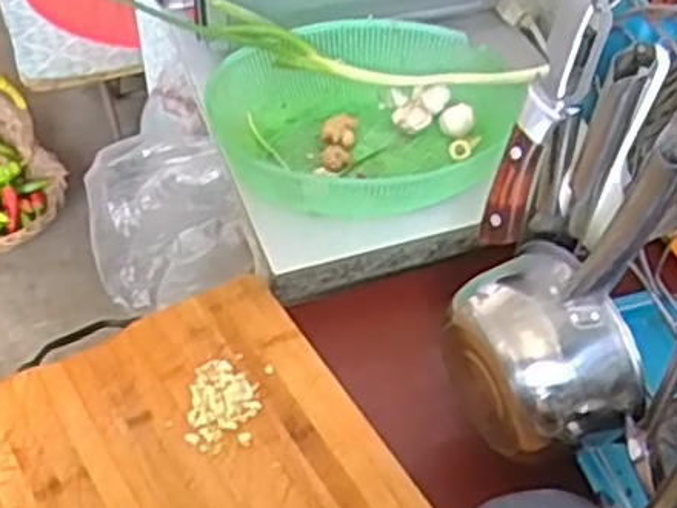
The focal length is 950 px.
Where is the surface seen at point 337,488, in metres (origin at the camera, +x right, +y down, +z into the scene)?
(-0.001, 0.193, 0.780)

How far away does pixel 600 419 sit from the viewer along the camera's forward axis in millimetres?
695

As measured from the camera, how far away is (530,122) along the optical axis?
67.5 centimetres

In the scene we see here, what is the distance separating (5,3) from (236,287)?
1.105 metres

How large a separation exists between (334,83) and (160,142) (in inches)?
11.42

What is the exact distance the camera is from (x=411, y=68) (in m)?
1.051

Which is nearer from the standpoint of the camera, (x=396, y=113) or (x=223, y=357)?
(x=223, y=357)

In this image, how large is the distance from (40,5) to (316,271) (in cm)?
103.3

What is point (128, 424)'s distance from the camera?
2.690 feet

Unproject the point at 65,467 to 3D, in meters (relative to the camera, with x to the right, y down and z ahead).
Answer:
(-0.226, 0.177, 0.788)

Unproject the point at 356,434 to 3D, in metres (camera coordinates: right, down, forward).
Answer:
(0.015, 0.156, 0.814)

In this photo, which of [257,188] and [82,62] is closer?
[257,188]

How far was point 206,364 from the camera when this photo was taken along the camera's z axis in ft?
2.812

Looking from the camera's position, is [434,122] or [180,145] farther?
[180,145]

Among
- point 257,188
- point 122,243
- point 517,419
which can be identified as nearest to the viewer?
point 517,419

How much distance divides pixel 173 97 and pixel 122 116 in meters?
0.888

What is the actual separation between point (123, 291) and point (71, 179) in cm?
77.4

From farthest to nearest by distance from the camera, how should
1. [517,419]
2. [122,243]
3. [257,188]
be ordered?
[122,243] → [257,188] → [517,419]

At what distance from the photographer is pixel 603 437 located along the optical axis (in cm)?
70.4

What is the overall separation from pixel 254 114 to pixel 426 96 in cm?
18.8

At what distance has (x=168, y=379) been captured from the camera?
84.6cm

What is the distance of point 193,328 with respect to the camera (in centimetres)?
87.3

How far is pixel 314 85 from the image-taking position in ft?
3.393
